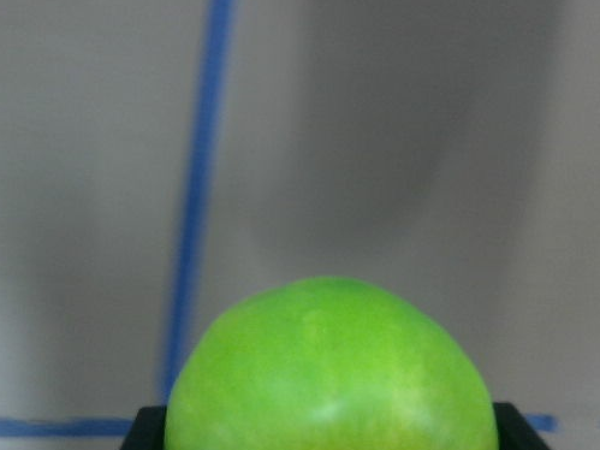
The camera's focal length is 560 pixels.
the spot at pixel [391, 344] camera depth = 0.131 m.
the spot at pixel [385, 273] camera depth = 0.268 m.
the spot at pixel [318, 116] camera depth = 0.243 m.
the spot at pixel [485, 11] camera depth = 0.249 m.
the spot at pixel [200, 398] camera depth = 0.128 m.
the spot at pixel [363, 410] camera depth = 0.119 m.
